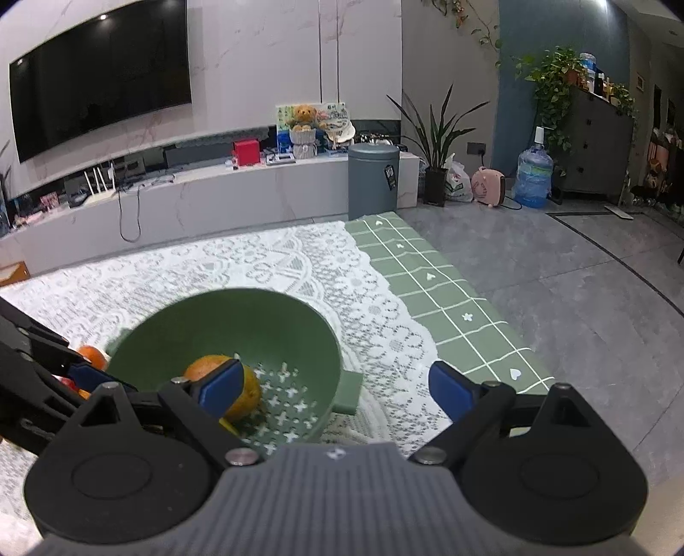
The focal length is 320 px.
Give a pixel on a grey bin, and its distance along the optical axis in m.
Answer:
[373,179], 1.406 m

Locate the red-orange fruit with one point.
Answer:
(249,396)

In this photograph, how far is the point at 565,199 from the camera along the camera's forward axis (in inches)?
80.91

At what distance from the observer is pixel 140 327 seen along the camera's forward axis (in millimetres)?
252

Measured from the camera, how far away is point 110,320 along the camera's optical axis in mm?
380

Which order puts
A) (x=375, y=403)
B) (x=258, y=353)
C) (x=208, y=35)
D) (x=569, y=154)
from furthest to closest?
1. (x=569, y=154)
2. (x=208, y=35)
3. (x=258, y=353)
4. (x=375, y=403)

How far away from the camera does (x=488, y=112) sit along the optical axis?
1815 mm

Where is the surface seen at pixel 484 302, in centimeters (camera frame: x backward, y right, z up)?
(-39.6, 19.7, -1.9)

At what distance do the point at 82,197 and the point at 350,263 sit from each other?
1.77 m

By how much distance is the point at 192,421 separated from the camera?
0.218 feet

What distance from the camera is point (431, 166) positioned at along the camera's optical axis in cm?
176.0

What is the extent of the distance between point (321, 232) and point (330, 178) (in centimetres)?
109.8

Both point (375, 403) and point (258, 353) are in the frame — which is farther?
point (258, 353)

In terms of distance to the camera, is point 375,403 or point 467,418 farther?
point 375,403

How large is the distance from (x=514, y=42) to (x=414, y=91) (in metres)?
0.96

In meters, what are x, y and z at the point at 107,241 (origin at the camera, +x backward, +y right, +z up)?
(-1.398, -1.246, 0.253)

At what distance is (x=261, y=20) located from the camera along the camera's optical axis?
3.994 feet

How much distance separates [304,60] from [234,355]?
1710mm

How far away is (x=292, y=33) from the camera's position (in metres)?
1.31
